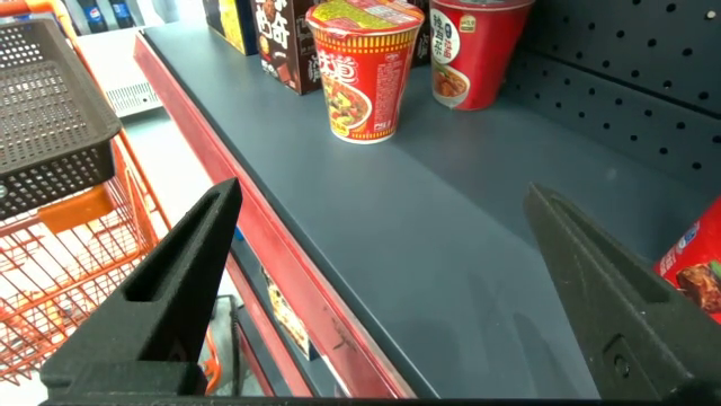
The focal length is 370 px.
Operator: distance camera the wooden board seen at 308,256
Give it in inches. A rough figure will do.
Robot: not in frame
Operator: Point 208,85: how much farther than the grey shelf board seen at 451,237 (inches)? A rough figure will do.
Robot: 7 inches
